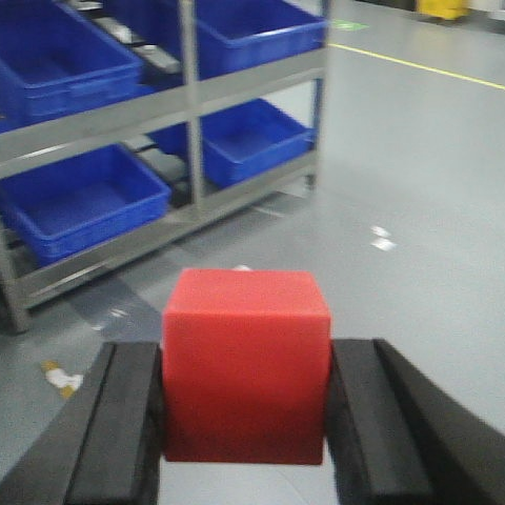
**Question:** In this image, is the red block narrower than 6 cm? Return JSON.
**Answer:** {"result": true}

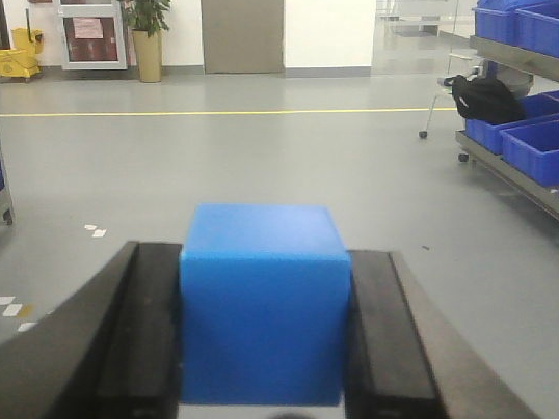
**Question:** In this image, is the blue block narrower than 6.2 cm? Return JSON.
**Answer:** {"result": true}

